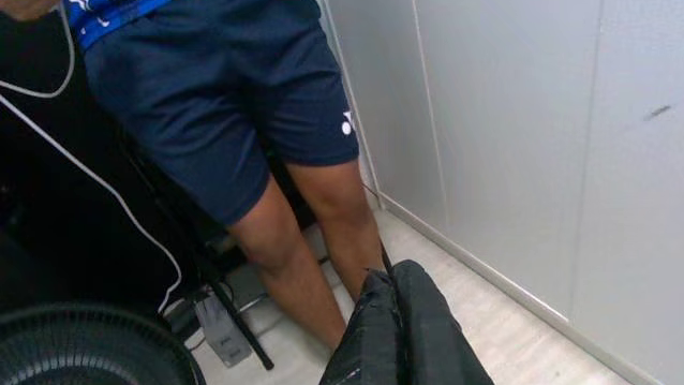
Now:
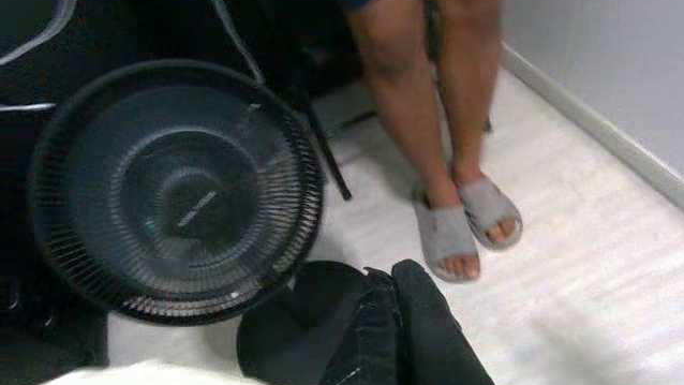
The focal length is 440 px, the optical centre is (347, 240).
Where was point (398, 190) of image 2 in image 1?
[317, 354]
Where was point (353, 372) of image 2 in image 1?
on the gripper
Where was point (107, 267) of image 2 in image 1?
out of view
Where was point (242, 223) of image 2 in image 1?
out of view
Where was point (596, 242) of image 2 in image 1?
out of view
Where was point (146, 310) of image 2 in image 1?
out of view
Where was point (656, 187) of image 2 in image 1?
[549, 324]
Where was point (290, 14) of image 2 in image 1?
[191, 212]
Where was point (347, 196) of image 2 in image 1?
[270, 366]
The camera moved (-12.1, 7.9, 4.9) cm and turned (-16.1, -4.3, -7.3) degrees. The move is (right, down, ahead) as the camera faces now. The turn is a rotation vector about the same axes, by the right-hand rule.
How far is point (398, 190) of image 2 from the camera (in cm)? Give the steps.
Same point in image 1: (317, 354)
Lens distortion: small
Corrected for the turn = (317, 354) rotated by (16.1, 4.3, 7.3) degrees = (345, 226)
Parallax in x = 345 - 398 = -53 px
Pixels from centre = 345 - 347 = -2 px
Depth = (focal length * move right - pixels from centre * move ahead) / parallax = (440 * (-12.1) - (-2) * 4.9) / (-53) = (-5324 - (-9.8)) / (-53) = -5314.2 / (-53) = 100.3 cm
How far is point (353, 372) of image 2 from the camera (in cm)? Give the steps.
Same point in image 1: it moves with the camera, so can't triangulate
Depth: about 6.6 cm
